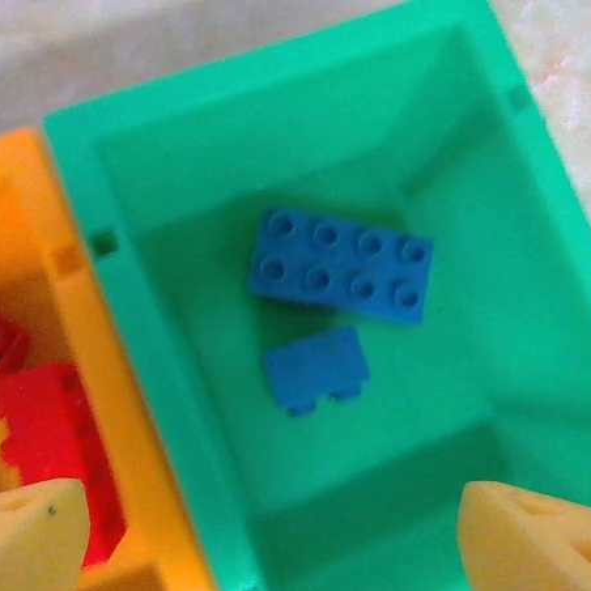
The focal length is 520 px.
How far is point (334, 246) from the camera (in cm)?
18.0
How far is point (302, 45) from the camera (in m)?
0.129
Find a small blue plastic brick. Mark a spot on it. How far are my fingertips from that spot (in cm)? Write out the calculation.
Where the fingertips would meet: pixel (272, 474), depth ≈ 9.5 cm
Small blue plastic brick: pixel (311, 260), depth ≈ 18.1 cm
Forward = object depth - fingertip depth = 18.1 - 9.5 = 8.6 cm
Right of the fingertips ≈ 1.5 cm
Down from the fingertips ≈ -4.8 cm
Total distance = √(forward² + right² + down²) = √(8.6² + 1.5² + (-4.8)²) = 10.0 cm
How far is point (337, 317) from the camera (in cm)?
20.0
